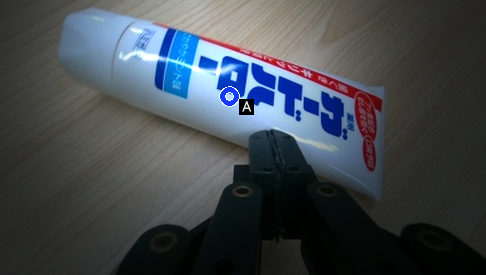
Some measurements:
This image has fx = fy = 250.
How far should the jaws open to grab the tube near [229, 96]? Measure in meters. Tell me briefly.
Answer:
The span of the tube near [229, 96] from edge to edge is 0.041 m.
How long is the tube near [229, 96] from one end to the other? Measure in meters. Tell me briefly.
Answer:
The physical length of the tube near [229, 96] comes to roughly 0.155 m.
